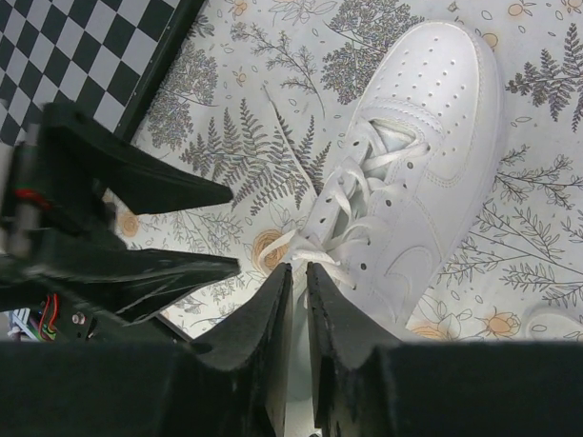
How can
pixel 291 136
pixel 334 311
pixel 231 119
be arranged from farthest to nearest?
pixel 231 119 > pixel 291 136 > pixel 334 311

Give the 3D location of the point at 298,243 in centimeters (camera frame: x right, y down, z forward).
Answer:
(0.4, 1.4, 22.6)

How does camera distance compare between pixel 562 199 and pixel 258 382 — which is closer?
pixel 258 382

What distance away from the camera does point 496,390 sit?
0.031 metres

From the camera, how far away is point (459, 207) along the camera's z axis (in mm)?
249

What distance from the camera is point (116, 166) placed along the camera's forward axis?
0.828 feet

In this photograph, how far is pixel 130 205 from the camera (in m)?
0.291

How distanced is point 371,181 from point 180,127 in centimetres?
24.5

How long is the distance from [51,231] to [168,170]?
0.296 feet

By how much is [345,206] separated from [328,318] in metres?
0.136

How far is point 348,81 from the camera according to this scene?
12.84 inches

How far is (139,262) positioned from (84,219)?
45mm

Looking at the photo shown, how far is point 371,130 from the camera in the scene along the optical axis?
23.8cm

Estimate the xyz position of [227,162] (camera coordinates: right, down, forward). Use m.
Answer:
(-0.059, -0.051, 0.380)

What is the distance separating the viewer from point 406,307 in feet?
0.793

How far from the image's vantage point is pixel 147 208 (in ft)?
0.975

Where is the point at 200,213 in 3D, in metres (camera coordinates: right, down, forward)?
(-0.086, -0.005, 0.393)

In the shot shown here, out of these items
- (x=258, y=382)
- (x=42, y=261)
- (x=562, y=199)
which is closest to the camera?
(x=258, y=382)

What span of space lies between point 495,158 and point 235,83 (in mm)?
232

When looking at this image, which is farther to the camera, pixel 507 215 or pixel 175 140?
pixel 175 140

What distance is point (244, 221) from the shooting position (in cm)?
36.9

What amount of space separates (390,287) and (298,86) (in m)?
0.197

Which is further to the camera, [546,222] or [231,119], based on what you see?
[231,119]
